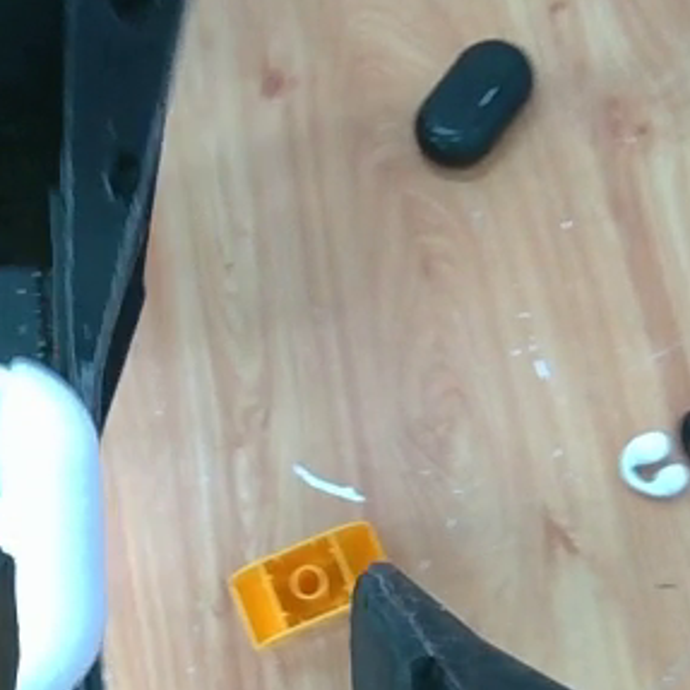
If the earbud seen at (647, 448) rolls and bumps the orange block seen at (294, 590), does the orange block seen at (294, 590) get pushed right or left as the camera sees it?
Left.
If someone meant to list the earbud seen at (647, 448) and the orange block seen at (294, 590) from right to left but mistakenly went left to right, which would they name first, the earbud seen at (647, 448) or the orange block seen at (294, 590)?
The orange block.
